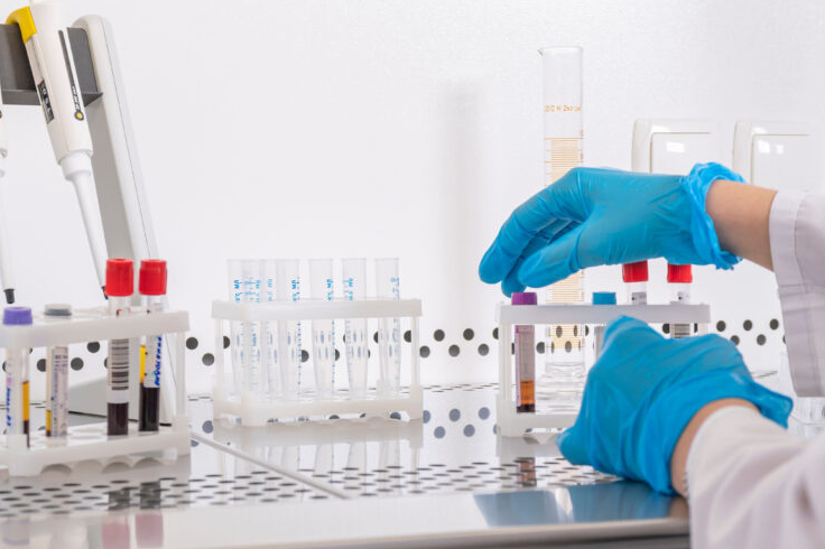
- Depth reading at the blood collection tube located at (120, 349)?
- 98.7 centimetres.
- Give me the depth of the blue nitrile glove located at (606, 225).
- 103.5 centimetres.
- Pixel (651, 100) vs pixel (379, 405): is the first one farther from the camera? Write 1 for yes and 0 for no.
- 1
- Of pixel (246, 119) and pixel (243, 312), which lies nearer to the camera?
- Pixel (243, 312).
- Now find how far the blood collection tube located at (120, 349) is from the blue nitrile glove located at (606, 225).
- 32.9 centimetres.
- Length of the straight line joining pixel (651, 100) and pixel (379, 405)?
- 45.9 centimetres.
